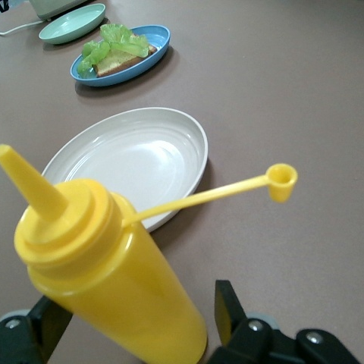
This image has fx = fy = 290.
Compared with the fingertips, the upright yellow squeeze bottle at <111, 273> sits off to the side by 0.8 centimeters left.
